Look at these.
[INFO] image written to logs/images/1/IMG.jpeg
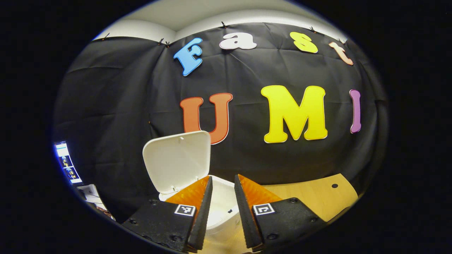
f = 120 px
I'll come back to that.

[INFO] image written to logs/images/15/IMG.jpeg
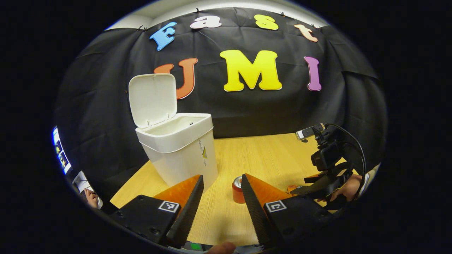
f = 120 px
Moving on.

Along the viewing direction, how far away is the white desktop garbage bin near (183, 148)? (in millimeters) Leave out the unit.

233

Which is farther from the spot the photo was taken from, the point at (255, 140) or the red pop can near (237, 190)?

point at (255, 140)

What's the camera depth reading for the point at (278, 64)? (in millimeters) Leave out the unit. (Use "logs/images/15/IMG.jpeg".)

501

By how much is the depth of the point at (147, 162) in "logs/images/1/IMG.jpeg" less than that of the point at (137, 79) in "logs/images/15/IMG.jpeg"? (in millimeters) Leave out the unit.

35

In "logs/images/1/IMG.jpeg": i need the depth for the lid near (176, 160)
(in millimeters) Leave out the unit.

246

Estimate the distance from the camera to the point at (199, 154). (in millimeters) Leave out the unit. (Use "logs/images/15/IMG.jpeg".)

287

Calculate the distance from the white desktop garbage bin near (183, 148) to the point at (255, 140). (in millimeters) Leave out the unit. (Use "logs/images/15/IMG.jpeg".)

516

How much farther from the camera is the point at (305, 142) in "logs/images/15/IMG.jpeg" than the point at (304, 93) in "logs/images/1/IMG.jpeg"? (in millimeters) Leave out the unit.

171

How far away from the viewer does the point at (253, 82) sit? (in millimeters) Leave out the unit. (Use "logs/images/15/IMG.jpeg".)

553

